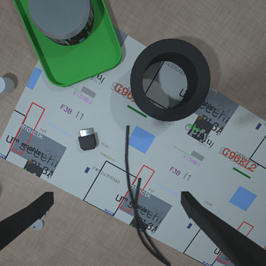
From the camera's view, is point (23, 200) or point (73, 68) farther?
point (23, 200)

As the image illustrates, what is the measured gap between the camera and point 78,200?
1.050 feet

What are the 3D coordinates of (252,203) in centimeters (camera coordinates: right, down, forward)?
(21.8, 12.9, 32.1)

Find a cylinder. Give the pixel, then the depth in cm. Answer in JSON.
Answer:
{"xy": [6, 85], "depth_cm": 27.1}

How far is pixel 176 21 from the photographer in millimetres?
276

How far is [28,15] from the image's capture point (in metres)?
0.270

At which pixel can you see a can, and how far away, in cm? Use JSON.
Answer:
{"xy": [62, 19], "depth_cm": 23.9}

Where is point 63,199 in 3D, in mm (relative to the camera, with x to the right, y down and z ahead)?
(-126, 120, 320)

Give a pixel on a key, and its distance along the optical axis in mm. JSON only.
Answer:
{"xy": [38, 224], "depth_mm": 323}

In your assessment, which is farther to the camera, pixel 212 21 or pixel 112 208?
pixel 112 208

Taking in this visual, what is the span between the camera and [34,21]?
0.785ft

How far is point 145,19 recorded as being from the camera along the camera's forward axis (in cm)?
27.5

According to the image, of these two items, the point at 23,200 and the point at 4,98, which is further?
the point at 23,200

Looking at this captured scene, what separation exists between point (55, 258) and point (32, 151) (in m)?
0.211

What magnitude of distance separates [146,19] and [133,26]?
2.2cm

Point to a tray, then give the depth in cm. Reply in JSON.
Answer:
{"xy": [79, 55], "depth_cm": 27.9}

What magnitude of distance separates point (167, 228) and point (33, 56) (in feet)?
1.237

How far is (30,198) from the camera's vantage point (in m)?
0.319

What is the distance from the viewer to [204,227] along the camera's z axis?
0.101 meters

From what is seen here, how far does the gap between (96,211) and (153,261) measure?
149 millimetres

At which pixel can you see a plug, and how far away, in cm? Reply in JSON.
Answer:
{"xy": [87, 140], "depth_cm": 29.2}

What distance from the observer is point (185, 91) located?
0.954 feet
